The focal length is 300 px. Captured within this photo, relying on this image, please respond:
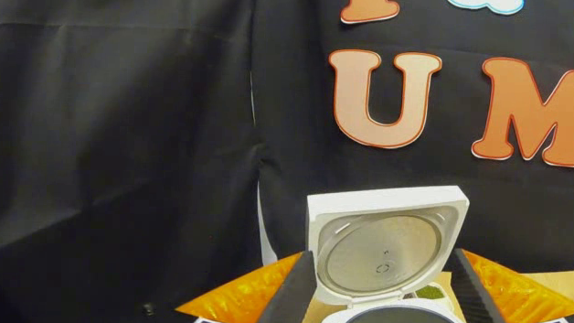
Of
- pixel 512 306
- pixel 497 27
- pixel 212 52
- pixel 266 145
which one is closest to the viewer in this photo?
pixel 512 306

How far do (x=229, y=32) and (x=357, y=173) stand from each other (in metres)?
0.673

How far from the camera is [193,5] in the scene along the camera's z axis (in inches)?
28.33

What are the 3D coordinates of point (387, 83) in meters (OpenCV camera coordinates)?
(0.279, -0.253, 0.770)

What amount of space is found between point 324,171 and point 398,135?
0.969 feet

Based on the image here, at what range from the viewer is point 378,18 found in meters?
0.732

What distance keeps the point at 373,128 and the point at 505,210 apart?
49.5cm

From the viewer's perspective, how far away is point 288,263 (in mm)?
148

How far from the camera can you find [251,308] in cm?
10.6

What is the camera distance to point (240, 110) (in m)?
1.004

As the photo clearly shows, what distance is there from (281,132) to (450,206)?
72.1cm

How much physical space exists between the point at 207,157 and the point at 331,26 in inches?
23.47

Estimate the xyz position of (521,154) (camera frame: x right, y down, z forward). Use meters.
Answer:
(0.625, -0.010, 0.605)

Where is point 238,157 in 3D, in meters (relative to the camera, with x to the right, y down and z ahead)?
(-0.173, -0.012, 1.017)

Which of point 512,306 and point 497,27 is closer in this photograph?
point 512,306

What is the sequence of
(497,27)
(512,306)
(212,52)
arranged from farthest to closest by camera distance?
(212,52) > (497,27) > (512,306)

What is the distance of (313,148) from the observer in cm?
97.4

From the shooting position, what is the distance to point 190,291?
2.666 feet

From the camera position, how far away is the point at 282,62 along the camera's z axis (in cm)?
94.5

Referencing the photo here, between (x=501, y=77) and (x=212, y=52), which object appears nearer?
(x=501, y=77)

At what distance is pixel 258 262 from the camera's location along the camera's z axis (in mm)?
1162

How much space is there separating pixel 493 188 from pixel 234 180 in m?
0.826
